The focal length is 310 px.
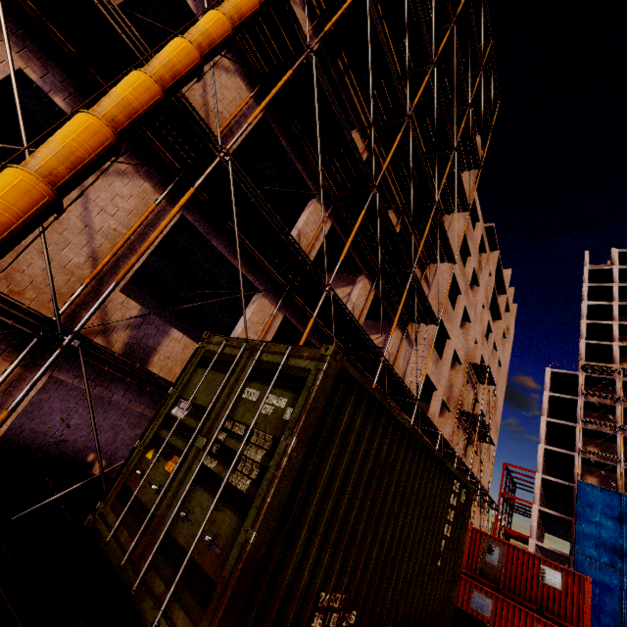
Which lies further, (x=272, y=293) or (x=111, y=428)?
(x=111, y=428)

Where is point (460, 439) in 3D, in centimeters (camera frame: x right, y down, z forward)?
(1206, 1030, 2564)

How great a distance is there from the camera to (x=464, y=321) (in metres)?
27.6

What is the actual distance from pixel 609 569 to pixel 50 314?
53.7m

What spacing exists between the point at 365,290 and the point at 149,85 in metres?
10.5

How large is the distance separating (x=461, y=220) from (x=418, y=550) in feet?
76.4

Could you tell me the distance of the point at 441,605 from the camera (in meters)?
5.42

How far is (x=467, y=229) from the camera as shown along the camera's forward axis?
80.6ft

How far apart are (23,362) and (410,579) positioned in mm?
6887

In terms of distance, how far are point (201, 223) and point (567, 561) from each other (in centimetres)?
6383

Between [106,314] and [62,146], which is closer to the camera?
[62,146]

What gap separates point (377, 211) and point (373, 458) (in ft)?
27.2

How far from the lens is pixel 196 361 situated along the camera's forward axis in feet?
14.6

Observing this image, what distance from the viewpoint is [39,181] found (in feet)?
9.33

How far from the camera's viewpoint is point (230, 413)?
3385 mm

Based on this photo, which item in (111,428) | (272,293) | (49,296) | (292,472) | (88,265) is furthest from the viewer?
(111,428)

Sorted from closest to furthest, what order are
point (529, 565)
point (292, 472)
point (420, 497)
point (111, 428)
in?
point (292, 472) < point (420, 497) < point (111, 428) < point (529, 565)

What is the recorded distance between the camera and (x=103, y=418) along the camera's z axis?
1302 cm

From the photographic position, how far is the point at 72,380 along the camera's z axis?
5621 millimetres

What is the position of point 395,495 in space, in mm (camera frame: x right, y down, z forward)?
(1081, 2403, 4145)

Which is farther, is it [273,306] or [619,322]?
[619,322]

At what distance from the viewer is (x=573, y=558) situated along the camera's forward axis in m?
36.6

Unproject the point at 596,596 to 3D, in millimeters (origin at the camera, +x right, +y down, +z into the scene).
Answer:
(29921, 29921, 33188)
